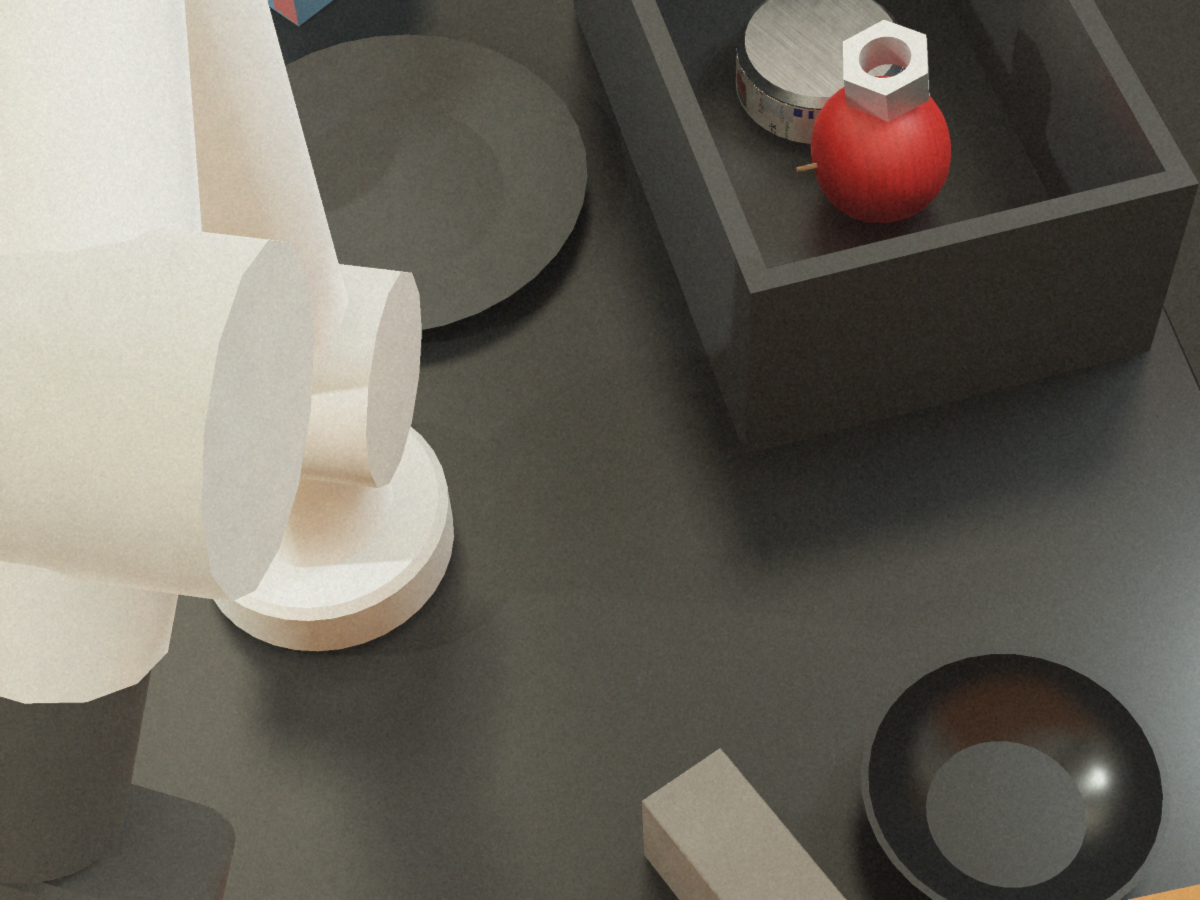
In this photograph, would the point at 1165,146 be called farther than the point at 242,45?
Yes

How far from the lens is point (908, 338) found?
960mm

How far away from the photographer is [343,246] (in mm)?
1073

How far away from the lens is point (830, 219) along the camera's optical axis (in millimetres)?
1072

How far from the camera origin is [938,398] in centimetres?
100.7

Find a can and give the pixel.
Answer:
[799, 60]

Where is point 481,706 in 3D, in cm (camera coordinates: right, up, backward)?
(-5.1, -11.0, -93.3)

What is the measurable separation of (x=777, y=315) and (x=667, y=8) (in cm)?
30.0

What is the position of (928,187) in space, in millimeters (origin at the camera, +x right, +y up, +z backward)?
(156, 124, -1030)

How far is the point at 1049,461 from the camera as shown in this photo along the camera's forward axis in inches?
39.07

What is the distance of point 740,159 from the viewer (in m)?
1.096

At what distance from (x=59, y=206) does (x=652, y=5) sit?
54.2 cm

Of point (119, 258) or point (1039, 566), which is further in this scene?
point (1039, 566)

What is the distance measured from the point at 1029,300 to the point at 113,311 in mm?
565

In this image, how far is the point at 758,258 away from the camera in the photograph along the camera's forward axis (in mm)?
911

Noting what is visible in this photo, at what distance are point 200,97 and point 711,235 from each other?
32.7cm

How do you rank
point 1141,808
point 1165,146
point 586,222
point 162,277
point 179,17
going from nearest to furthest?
point 162,277 < point 179,17 < point 1141,808 < point 1165,146 < point 586,222

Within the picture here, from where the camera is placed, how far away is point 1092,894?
856 millimetres
